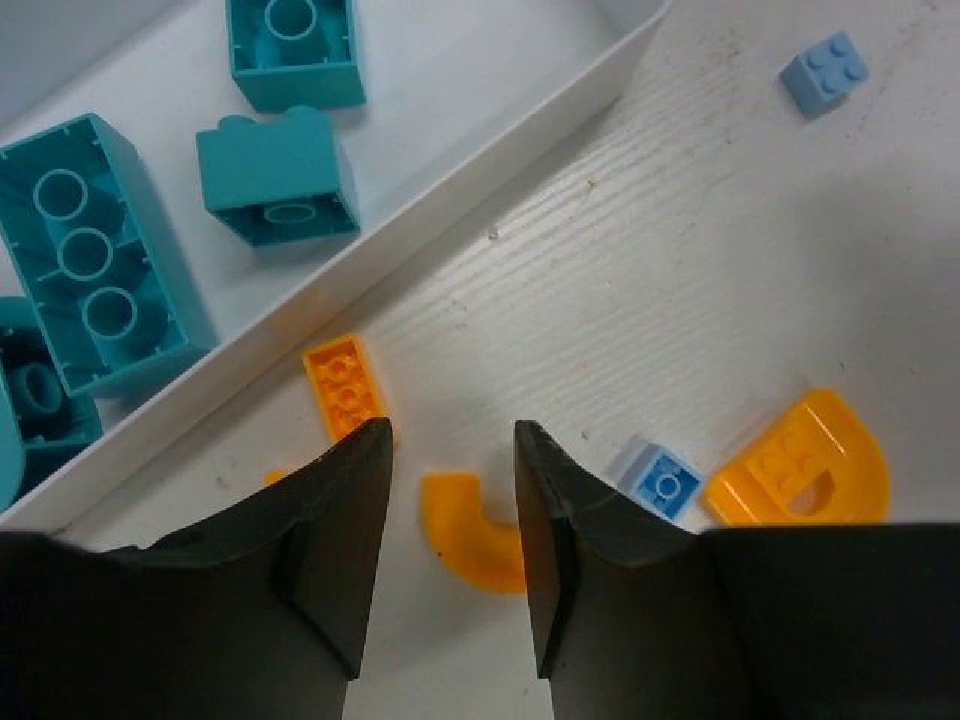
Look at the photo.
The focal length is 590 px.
Does nudging the small light blue brick at pixel (x=660, y=480) toward the right edge of the picture mean closing in on the orange flat brick at pixel (x=347, y=383) sideways?
No.
If you rotated the image a full 360 degrees, which side of the orange flat brick at pixel (x=347, y=383) would the small light blue brick at pixel (x=660, y=480) be on, left or right?
Right.
